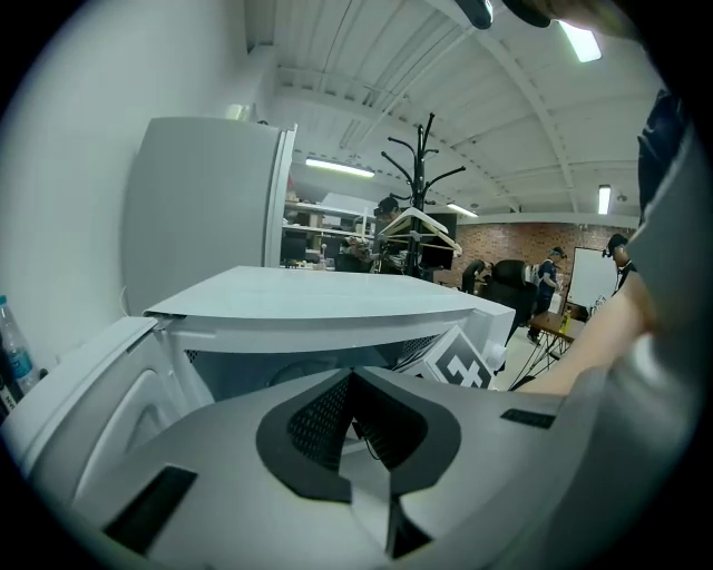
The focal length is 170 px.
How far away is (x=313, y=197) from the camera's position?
11.104ft

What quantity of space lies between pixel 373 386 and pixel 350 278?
240 mm

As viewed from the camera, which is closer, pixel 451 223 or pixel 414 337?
pixel 414 337

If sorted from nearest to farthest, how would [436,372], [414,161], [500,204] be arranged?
[436,372], [414,161], [500,204]

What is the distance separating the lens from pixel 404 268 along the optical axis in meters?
0.77

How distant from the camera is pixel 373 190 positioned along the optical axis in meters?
3.61

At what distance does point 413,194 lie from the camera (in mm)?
670

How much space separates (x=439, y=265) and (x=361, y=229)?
1809mm

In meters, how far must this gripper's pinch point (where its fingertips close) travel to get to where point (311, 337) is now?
0.04

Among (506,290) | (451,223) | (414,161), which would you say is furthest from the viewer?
(451,223)

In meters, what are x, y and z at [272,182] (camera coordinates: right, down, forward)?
(-0.263, -0.327, 0.459)

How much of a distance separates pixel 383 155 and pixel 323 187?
3162mm

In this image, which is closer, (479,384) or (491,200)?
(479,384)

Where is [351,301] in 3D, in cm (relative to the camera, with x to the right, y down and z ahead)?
(-0.3, 1.8, 17.4)

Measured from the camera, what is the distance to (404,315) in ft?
0.51

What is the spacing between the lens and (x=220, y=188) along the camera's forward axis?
385mm

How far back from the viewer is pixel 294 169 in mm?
2903

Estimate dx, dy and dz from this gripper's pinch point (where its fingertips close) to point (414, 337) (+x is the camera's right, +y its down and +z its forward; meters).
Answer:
(0.056, 0.004, 0.059)

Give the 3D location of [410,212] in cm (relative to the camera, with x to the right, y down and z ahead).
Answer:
(23.6, -30.4, 65.9)

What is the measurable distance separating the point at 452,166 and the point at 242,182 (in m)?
3.33

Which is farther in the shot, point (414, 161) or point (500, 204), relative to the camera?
point (500, 204)

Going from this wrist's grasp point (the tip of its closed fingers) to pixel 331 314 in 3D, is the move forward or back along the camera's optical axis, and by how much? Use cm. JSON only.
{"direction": "forward", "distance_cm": 2.2}

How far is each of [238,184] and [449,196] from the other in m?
4.74

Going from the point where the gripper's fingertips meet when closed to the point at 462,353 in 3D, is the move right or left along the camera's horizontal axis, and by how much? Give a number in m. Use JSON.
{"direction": "right", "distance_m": 0.089}

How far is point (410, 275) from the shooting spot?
741 millimetres

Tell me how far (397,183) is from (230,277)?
415.1 cm

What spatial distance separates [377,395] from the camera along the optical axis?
79 millimetres
